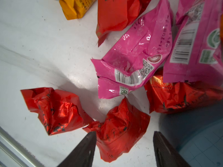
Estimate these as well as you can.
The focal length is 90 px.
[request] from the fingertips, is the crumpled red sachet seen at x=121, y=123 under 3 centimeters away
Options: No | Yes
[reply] Yes
